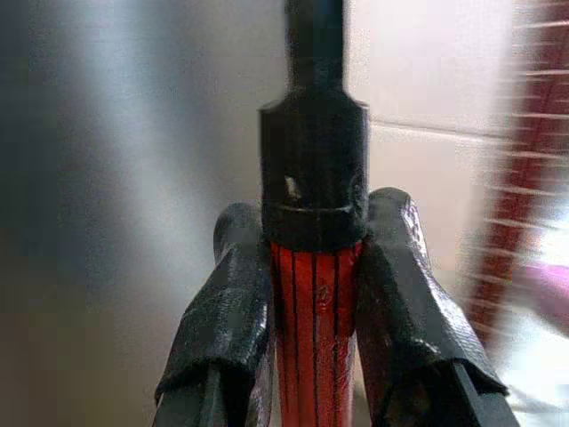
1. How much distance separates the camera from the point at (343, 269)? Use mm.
I'd say 75 millimetres.
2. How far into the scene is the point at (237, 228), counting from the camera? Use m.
0.086 metres or so.
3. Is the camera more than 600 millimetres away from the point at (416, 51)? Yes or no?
No
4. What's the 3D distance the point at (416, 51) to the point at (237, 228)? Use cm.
Best guess: 48.6 centimetres.
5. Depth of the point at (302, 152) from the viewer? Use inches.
2.6 inches from the camera.
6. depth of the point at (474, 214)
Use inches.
The camera is 20.3 inches from the point at (474, 214).
